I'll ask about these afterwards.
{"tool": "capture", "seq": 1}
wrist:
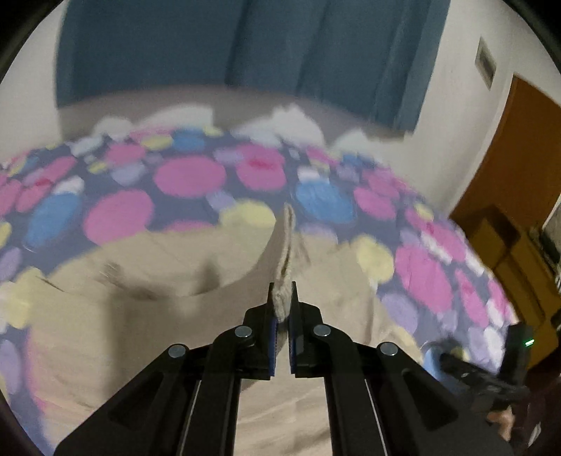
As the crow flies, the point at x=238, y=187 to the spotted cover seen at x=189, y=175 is 10.6 centimetres.
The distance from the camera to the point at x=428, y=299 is 31.4 centimetres.
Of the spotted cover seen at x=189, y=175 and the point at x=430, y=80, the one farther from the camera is the point at x=430, y=80.
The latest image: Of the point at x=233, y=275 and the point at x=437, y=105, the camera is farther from the point at x=437, y=105.
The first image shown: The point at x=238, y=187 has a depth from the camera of 40.6 centimetres.
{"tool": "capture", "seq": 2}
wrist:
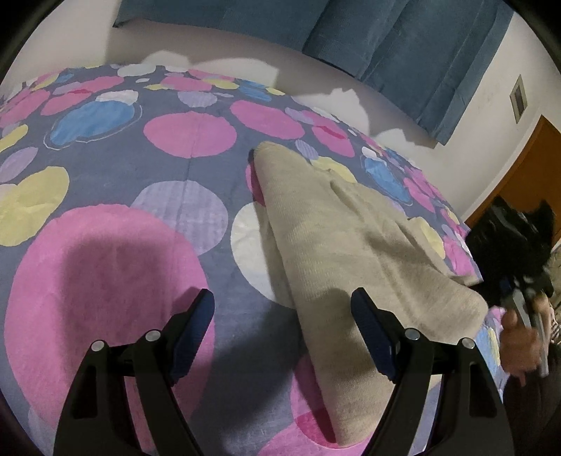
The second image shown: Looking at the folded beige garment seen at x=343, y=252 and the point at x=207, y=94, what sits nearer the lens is the folded beige garment seen at x=343, y=252.
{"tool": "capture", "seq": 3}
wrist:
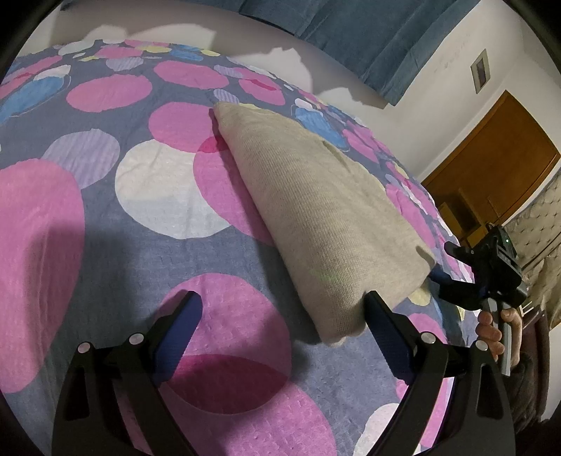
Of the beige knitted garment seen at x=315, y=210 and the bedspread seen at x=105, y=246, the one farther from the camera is the beige knitted garment.
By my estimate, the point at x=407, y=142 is 128.9 centimetres from the camera.
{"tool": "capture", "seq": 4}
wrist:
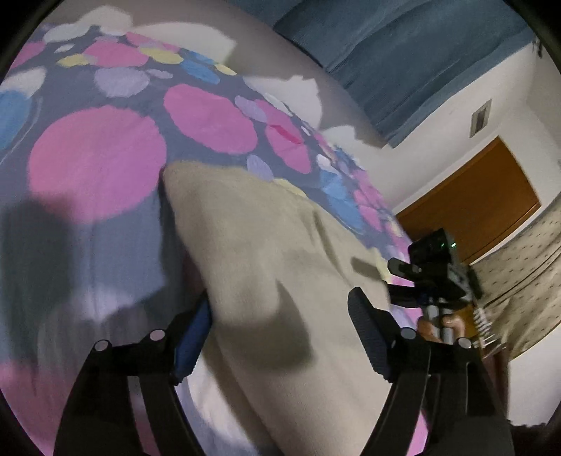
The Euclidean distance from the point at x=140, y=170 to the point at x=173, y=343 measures 13.3 centimetres.
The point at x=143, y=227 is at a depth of 12.1 centimetres.
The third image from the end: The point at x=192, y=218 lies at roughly 16.2 centimetres from the camera.
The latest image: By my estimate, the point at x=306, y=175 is 35.4 centimetres from the camera.
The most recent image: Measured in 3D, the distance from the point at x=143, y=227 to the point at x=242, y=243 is 6.9 centimetres.
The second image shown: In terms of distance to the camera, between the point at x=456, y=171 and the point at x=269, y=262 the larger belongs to the point at x=456, y=171.
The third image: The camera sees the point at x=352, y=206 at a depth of 16.6 centimetres.
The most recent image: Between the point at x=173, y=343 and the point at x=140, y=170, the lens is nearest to the point at x=173, y=343.
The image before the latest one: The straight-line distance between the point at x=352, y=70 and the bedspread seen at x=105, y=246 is 84.3 centimetres.
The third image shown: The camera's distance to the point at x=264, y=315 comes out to 12.2 centimetres.
